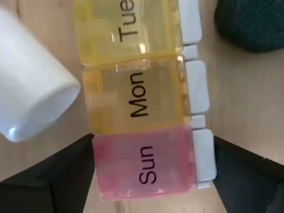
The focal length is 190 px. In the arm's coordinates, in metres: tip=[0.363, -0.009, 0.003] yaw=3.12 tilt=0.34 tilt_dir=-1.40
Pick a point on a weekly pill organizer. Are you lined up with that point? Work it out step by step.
Weekly pill organizer: pixel (140, 100)
Where the gripper would land: (150, 141)
Error right in the picture: about -0.004 m
Error up in the picture: about 0.023 m
Picture right, in the arm's axes = (cos(yaw), sin(yaw)) = (cos(3.12), sin(3.12)) = (-1.000, 0.022)
Picture up, in the arm's axes = (-sin(yaw), cos(yaw)) = (-0.022, -1.000)
Move = error right * picture right + error up * picture up = -0.004 * (-1.000, 0.022) + 0.023 * (-0.022, -1.000) = (0.003, -0.023) m
Target = tip + move = (0.363, -0.009) + (0.003, -0.023) = (0.366, -0.032) m
Length of the move = sqrt(0.003^2 + (-0.023)^2) = 0.023 m
Lined up (within 0.02 m)? 0.023 >= 0.02, so no
